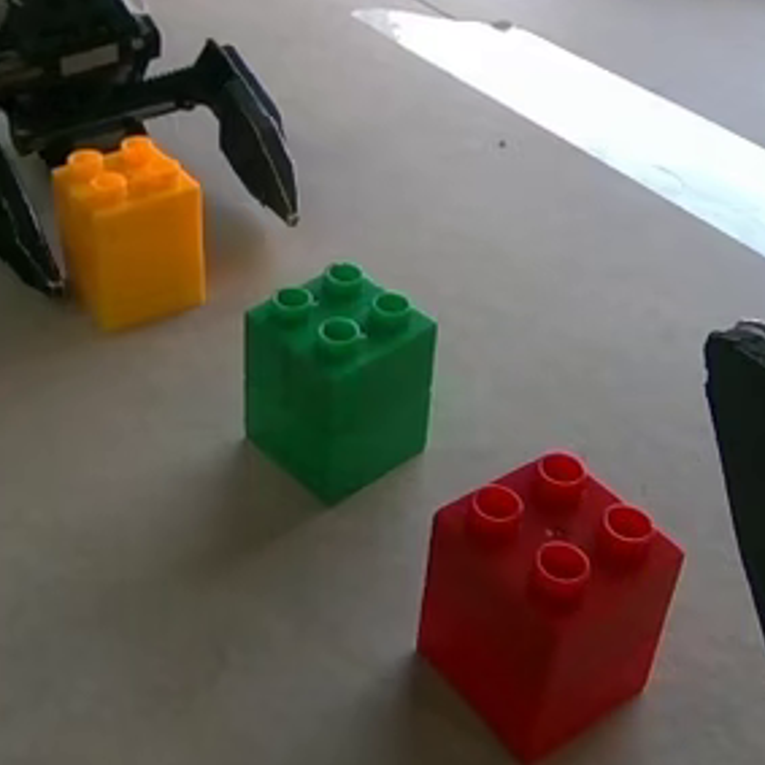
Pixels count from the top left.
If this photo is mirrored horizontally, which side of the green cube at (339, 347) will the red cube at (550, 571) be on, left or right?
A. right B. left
B.

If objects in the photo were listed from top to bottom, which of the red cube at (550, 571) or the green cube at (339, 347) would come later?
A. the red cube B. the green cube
A.

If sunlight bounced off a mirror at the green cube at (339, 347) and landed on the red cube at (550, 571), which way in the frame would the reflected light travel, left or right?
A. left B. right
B.

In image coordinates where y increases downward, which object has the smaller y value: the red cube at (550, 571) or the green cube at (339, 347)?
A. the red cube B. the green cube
B.

